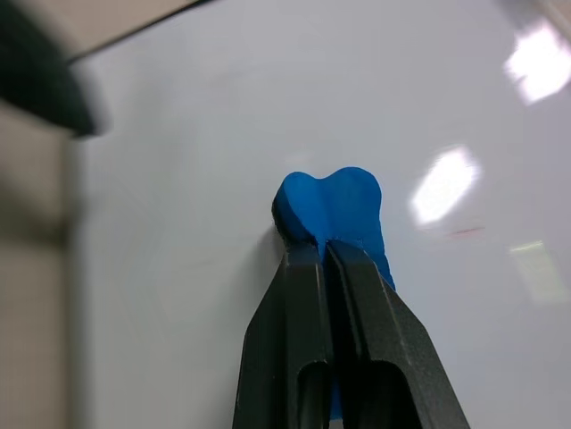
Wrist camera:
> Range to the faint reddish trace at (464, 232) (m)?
0.117 meters.
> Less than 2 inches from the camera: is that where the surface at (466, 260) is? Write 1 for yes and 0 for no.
0
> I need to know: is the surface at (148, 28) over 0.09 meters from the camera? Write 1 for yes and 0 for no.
1
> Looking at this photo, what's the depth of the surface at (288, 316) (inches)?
2.5 inches.
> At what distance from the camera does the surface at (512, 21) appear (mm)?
149 millimeters.
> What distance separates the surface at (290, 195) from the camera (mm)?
110 millimeters.
